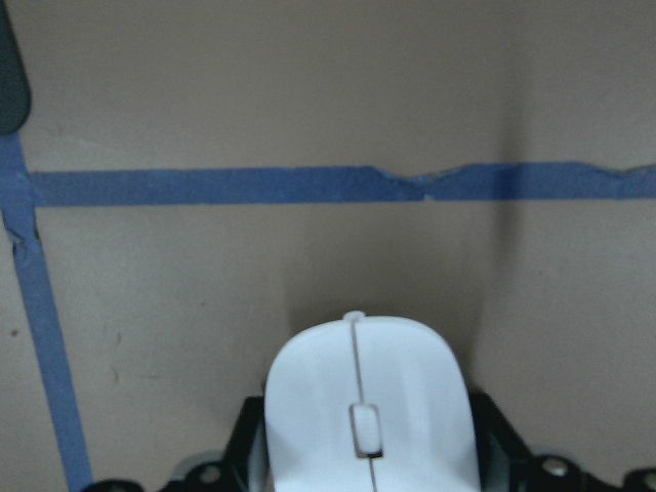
Locate the mouse and estimate the distance from the camera (mm).
x=368, y=409, 131 mm
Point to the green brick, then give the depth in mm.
green brick not found
